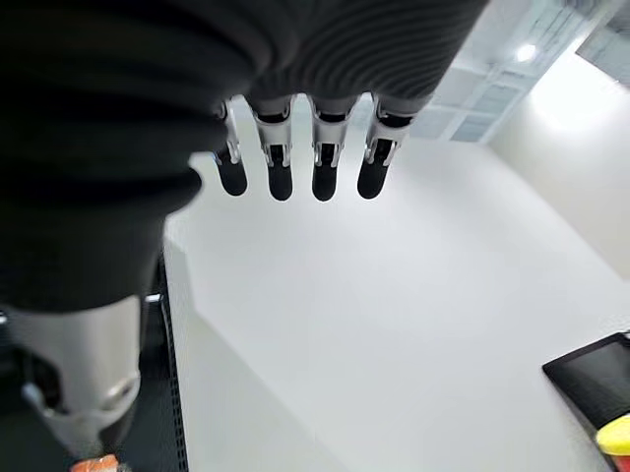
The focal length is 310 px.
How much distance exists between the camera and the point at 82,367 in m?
0.060

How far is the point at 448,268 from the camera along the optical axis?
42.69 inches

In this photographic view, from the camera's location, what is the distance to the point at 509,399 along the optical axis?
824 millimetres

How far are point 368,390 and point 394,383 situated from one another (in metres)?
0.073

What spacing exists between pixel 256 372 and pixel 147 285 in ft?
2.221

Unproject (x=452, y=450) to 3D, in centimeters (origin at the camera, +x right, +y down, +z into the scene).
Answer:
(34.4, 45.2, 70.5)

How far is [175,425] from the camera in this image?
591 mm

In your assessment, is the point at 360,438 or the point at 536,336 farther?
the point at 536,336

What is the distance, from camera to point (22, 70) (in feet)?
0.132

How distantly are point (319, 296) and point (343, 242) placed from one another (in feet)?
0.787

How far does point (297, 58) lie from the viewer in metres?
0.067

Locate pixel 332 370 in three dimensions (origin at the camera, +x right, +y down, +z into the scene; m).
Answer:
(0.076, 0.282, 0.736)

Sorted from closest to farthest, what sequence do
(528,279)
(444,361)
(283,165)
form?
(283,165) → (444,361) → (528,279)

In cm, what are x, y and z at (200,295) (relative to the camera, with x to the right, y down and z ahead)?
(-23.9, 10.7, 74.5)

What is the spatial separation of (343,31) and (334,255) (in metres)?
0.900

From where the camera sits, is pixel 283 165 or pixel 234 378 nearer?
pixel 283 165

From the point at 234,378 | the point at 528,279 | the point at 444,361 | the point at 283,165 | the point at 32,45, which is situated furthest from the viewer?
the point at 528,279

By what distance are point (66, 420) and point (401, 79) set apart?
0.354ft

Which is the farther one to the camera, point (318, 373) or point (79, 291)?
point (318, 373)

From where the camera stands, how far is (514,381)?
2.838 ft

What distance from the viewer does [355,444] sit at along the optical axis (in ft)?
2.172

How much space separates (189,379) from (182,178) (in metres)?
0.680

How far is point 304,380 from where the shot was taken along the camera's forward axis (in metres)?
0.707
